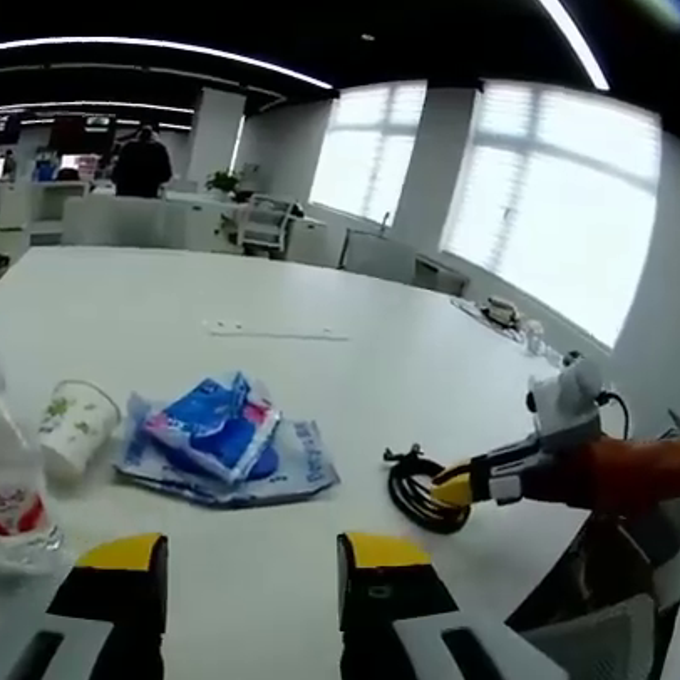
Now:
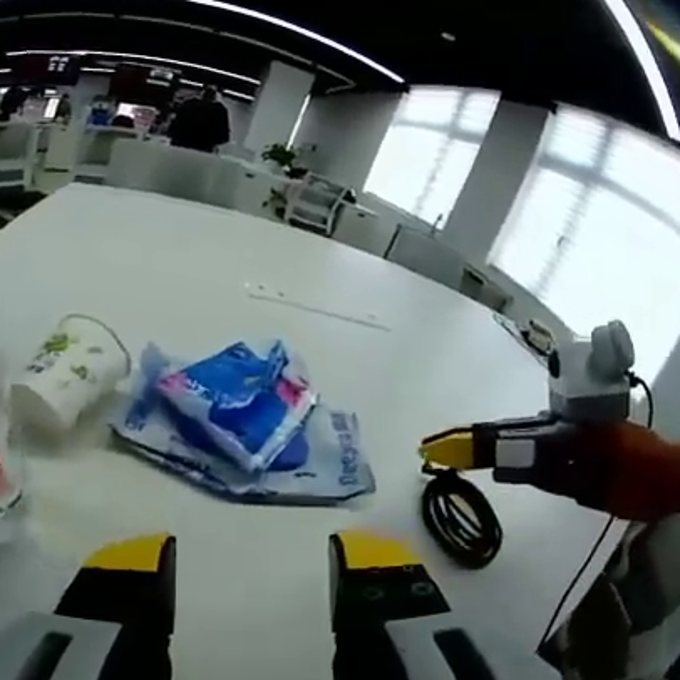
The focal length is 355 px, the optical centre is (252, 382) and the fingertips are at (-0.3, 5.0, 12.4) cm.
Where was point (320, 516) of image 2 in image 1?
[297, 511]
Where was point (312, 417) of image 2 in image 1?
[278, 431]
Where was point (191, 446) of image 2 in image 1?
[180, 471]
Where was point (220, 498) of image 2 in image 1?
[211, 508]
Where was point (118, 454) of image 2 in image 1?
[123, 487]
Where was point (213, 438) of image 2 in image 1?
[197, 461]
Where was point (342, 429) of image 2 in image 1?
[305, 436]
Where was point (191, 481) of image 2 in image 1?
[186, 499]
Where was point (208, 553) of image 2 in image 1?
[208, 552]
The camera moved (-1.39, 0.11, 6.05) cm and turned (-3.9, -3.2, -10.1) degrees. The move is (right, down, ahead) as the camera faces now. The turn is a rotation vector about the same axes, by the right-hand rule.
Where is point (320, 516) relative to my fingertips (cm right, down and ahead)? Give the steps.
Same point in image 1: (297, 511)
Lens distortion: too large to triangulate
Depth by eye ≈ 25.8 cm
Right of the camera ≈ 5.3 cm
Down from the camera ≈ 10.4 cm
Offset = (right, down, depth) - fingertips = (5.3, 10.4, 25.8) - (-0.3, 5.0, 12.4) = (5.6, 5.4, 13.4) cm
Would the fingertips close on that exact spot? no
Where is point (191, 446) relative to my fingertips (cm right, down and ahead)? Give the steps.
Same point in image 1: (180, 471)
Lens distortion: too large to triangulate
Depth by eye ≈ 25.7 cm
Right of the camera = (x - centre x) · depth / focal length = (191 - 252) · 25.7 / 355 = -4.4 cm
Down from the camera = (y - centre y) · depth / focal length = (446 - 382) · 25.7 / 355 = 4.6 cm
Offset = (right, down, depth) - fingertips = (-4.4, 4.6, 25.7) - (-0.3, 5.0, 12.4) = (-4.1, -0.4, 13.3) cm
Would the fingertips close on that exact spot? no
